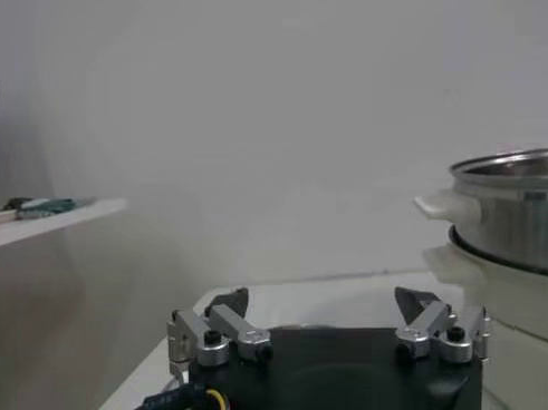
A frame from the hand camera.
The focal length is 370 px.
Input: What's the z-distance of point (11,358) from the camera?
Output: 87.7 cm.
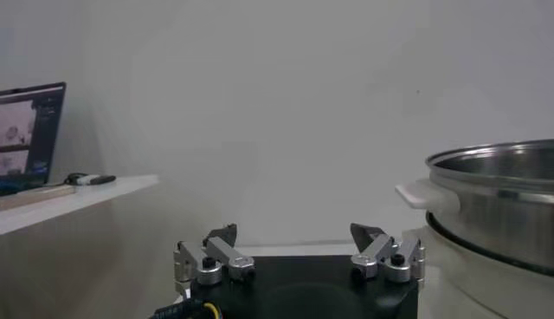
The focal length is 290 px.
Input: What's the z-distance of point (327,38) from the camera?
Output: 61.2 cm.
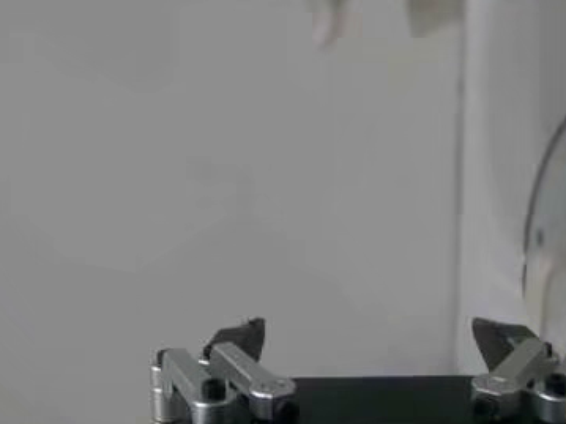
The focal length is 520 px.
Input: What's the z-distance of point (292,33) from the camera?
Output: 58.2 cm.
